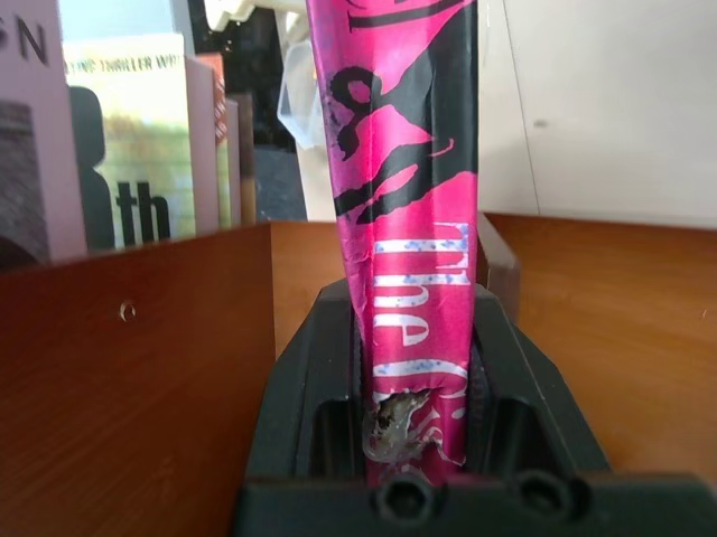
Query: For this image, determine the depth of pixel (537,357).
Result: Approximately 68 mm
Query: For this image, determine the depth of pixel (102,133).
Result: Approximately 205 mm
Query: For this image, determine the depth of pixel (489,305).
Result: Approximately 78 mm
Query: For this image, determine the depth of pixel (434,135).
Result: Approximately 62 mm
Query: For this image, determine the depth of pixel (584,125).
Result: Approximately 274 mm
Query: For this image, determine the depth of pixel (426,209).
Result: Approximately 63 mm
